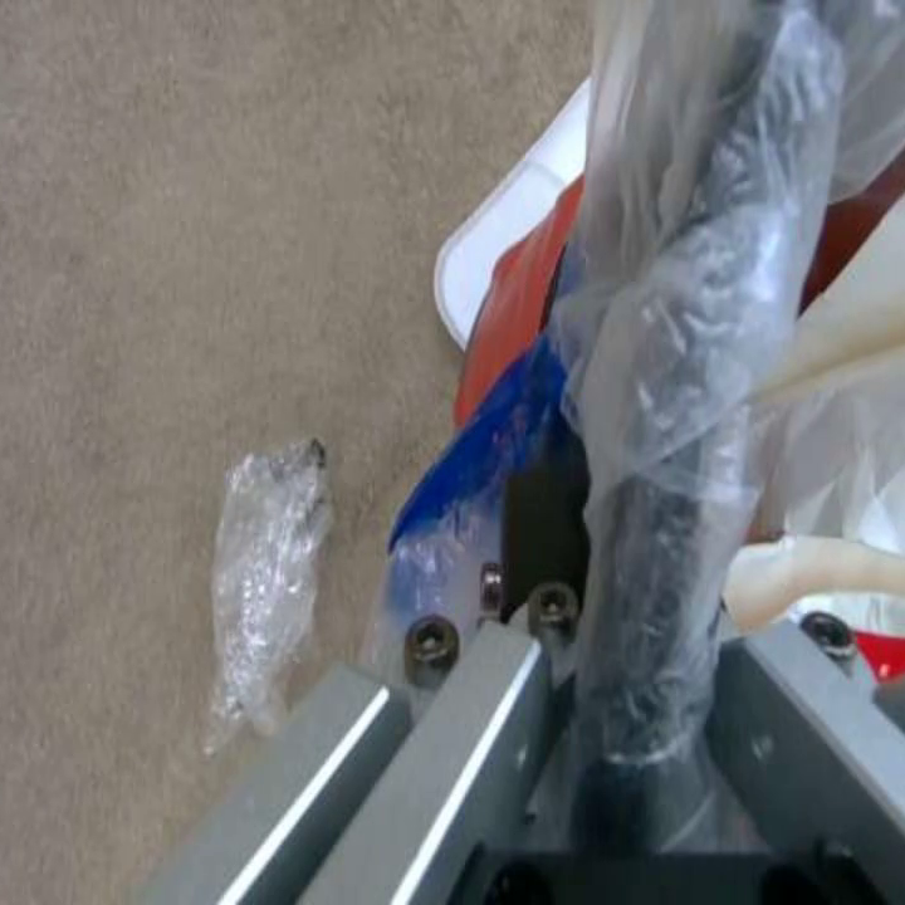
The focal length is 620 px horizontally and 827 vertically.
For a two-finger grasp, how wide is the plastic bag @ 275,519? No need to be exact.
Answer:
About 6 cm.
